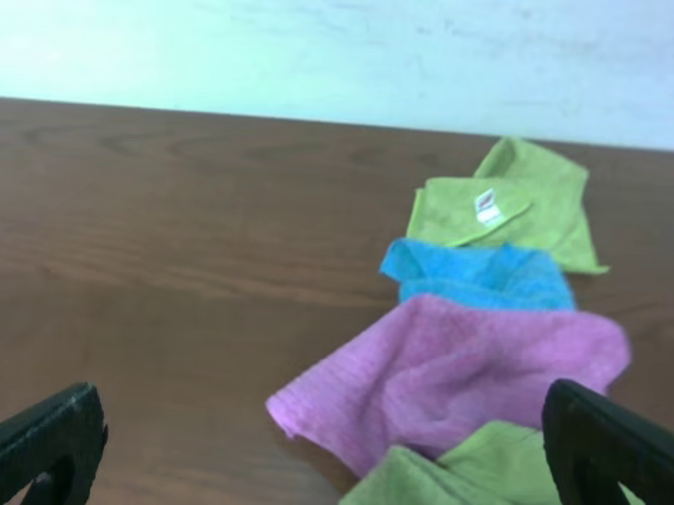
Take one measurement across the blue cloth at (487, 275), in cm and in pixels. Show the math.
Physical span ~ 15.8 cm
Edge pixels: (380, 269), (564, 280)
Span in pixels = sqrt((564 - 380)**2 + (280 - 269)**2) = 184 px
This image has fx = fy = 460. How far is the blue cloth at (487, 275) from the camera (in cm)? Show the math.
Distance from the camera = focal length * physical span / span in pixels = 460 * 15.8 / 184 = 39.5 cm
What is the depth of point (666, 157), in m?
0.63
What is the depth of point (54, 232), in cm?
46.9
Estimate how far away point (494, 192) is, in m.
0.46
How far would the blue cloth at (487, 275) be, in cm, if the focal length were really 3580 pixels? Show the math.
Distance from the camera = focal length * physical span / span in pixels = 3580 * 15.8 / 184 = 307.4 cm
